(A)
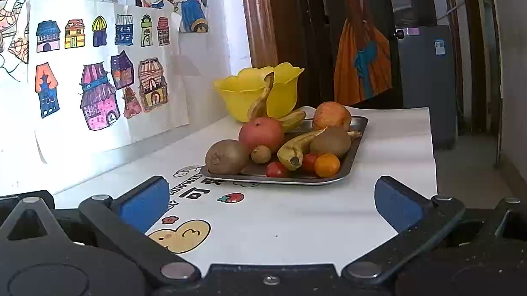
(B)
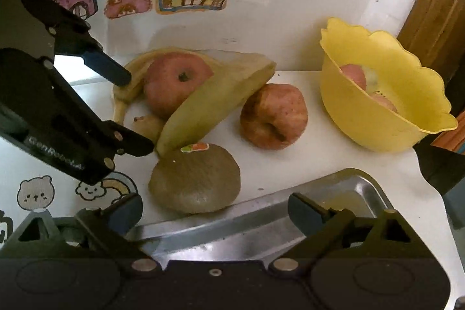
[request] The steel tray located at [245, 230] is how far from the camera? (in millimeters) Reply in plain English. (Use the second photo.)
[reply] Somewhere near 181 mm.
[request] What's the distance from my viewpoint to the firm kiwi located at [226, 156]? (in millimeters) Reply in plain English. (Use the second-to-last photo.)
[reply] 402 mm, roughly.
